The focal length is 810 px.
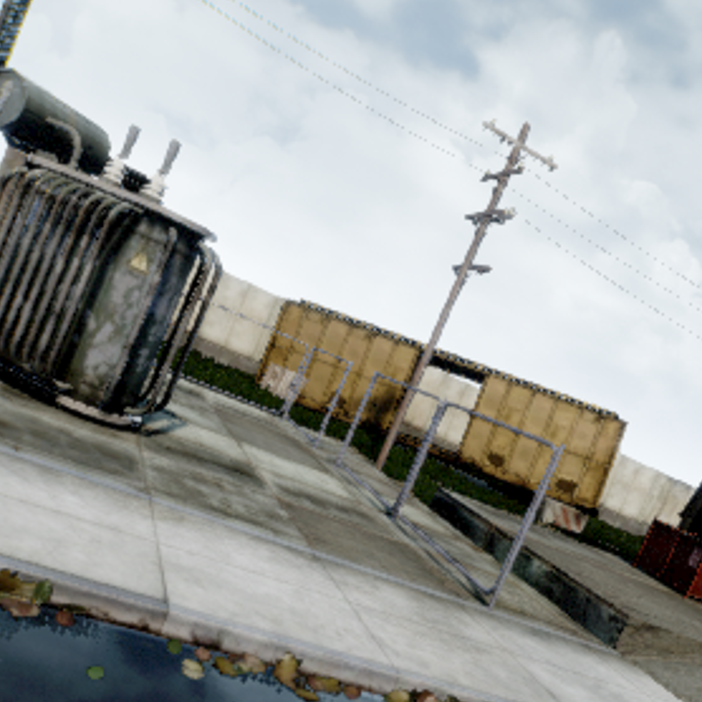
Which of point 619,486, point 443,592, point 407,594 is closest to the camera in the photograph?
point 407,594

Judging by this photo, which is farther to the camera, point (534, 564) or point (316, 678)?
point (534, 564)

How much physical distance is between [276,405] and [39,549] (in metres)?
19.4

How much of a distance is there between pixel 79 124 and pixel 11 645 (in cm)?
953

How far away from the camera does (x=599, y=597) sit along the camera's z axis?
425 inches

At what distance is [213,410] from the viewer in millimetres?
17844

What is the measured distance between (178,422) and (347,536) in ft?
15.6

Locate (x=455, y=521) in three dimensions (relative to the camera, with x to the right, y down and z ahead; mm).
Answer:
(2073, 3382, 15357)

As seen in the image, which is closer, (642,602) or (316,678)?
(316,678)

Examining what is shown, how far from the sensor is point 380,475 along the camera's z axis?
18.8 meters

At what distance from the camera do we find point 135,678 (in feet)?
15.5

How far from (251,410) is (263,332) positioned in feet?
45.6

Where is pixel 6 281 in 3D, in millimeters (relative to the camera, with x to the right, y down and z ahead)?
(-4657, -858, 11562)

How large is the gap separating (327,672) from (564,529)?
22375 millimetres

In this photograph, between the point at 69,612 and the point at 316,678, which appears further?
the point at 316,678

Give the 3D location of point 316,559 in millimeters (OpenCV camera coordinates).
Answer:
(-348, 2271, 8504)

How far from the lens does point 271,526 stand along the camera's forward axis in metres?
9.17

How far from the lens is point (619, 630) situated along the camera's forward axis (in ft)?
33.4

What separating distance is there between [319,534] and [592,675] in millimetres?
3594

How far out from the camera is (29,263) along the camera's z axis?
37.6 feet

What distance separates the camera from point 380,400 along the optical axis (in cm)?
2867

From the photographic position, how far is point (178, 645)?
5361 mm

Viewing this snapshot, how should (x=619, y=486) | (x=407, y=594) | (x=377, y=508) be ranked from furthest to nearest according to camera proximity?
(x=619, y=486) > (x=377, y=508) > (x=407, y=594)
